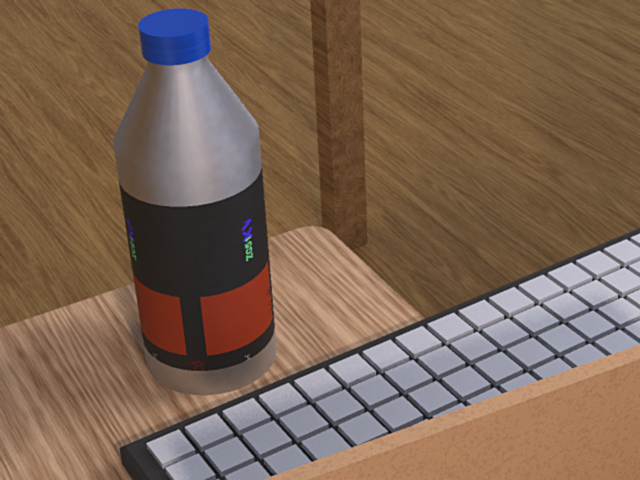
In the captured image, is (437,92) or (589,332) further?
(437,92)

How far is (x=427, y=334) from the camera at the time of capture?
2.061 feet

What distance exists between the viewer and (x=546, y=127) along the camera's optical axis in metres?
2.48

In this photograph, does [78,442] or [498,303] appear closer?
[78,442]

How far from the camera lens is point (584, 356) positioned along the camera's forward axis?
0.61m

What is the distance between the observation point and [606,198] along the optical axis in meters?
2.25

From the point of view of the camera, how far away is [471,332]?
0.63 metres

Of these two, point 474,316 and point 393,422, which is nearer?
point 393,422

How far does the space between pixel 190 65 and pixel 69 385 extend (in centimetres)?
18.1

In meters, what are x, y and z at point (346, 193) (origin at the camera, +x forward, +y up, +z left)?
(2.085, 0.075, -0.043)

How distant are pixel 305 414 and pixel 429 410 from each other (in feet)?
0.18

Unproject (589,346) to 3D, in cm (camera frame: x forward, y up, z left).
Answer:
(61.4, -5.1, -12.8)

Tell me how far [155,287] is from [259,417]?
77mm

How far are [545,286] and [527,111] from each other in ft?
6.30

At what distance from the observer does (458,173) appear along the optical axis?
7.698 ft

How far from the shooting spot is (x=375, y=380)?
60.1 cm

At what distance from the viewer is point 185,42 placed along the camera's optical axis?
1.784 feet
